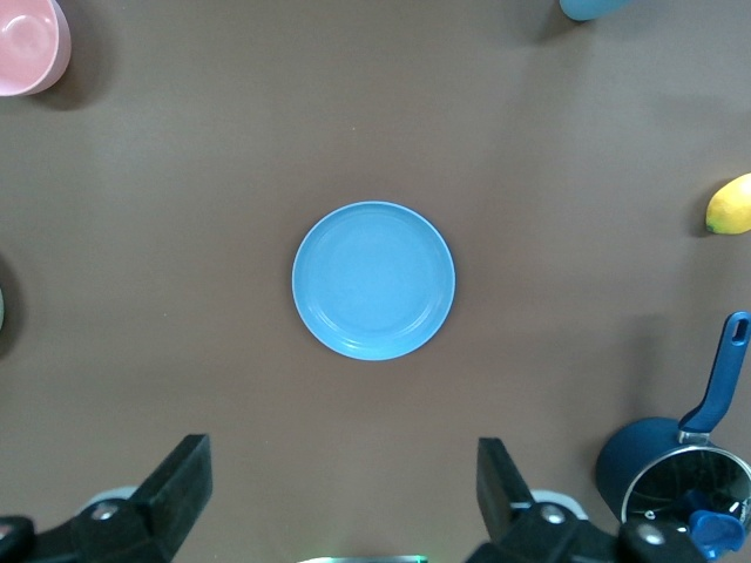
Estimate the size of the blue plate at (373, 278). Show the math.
Physical span ≈ 20.1 cm
Edges: (292, 280), (454, 280)
Apparent span = 454 − 292 = 162 px
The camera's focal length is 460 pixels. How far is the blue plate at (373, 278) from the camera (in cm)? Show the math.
Distance from the camera = focal length × physical span ÷ apparent span = 460 × 20.1 ÷ 162 = 57.1 cm
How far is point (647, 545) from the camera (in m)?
0.09
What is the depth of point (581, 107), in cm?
54.1
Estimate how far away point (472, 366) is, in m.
0.61
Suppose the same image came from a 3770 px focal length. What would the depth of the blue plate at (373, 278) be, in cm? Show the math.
Distance from the camera = focal length × physical span ÷ apparent span = 3770 × 20.1 ÷ 162 = 467.8 cm
